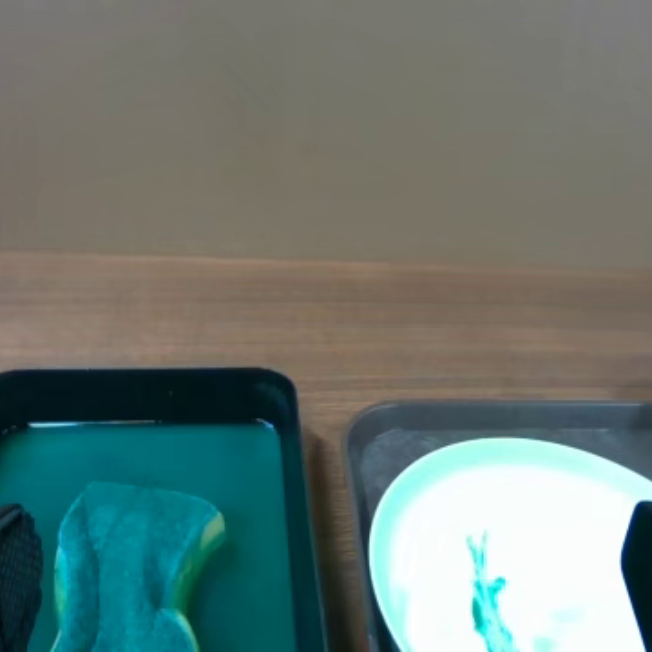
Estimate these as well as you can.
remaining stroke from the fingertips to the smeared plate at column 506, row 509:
17.8 cm
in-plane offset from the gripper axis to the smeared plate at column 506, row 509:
9.7 cm to the right; 16.3 cm down
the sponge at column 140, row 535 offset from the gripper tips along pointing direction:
12.3 cm
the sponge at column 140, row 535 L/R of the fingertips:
Left
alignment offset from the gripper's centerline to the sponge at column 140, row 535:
8.5 cm to the left; 12.7 cm down
